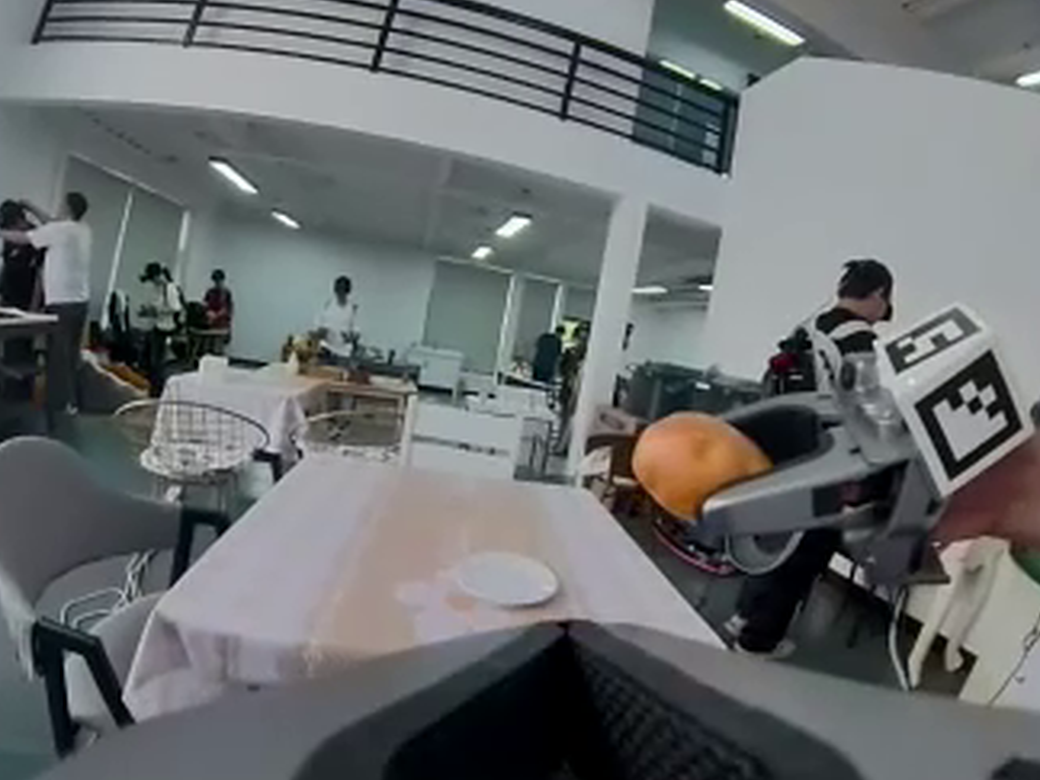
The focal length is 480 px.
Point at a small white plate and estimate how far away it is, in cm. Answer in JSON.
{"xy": [492, 576], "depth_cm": 68.4}
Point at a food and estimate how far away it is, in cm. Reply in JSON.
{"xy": [685, 457], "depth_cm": 27.2}
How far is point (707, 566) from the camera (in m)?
2.617
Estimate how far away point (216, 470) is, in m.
1.460
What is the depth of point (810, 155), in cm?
310.8
